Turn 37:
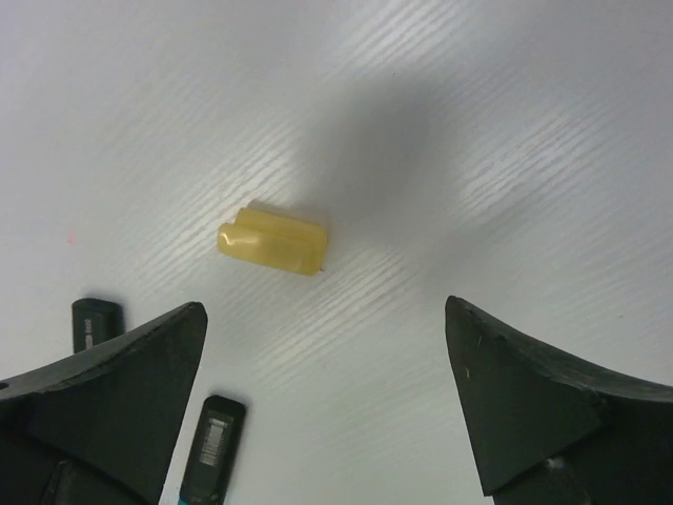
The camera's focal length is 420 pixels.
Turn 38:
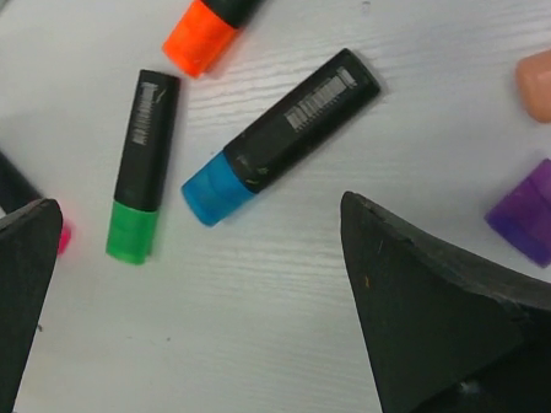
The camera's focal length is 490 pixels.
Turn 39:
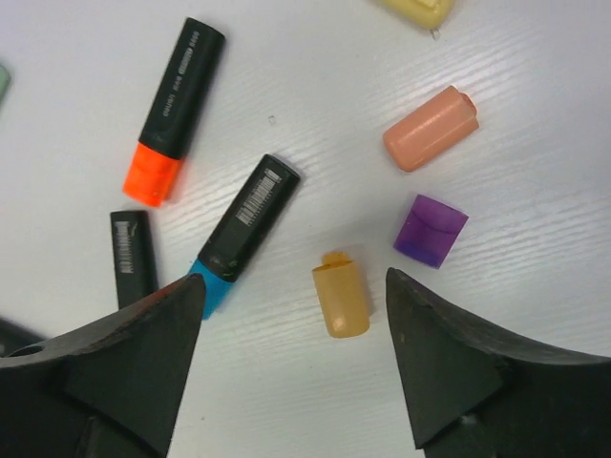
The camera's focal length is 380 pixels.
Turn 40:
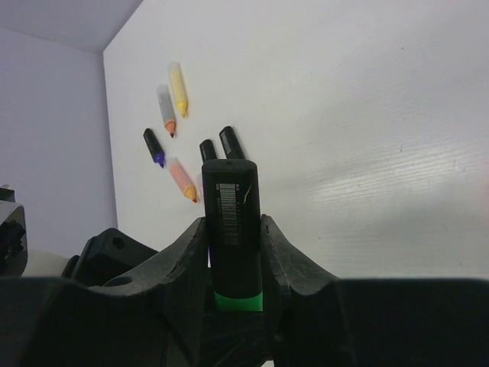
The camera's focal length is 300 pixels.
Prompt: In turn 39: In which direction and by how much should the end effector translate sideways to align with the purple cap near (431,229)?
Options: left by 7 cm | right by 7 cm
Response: right by 7 cm

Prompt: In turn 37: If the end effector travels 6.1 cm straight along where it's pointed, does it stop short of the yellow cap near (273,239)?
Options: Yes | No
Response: No

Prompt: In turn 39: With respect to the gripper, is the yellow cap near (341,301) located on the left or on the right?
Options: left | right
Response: right

